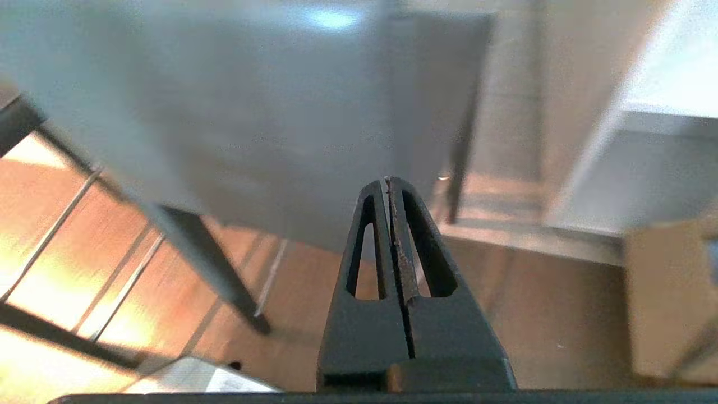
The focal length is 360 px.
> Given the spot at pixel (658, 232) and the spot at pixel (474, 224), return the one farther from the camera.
the spot at pixel (474, 224)
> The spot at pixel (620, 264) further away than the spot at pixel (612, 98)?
yes
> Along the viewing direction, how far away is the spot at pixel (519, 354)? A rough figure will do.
77 centimeters
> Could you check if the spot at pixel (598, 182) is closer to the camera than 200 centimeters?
yes
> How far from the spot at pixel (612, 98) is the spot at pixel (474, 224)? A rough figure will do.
47 centimeters
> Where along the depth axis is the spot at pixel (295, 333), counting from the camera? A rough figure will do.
85 centimeters
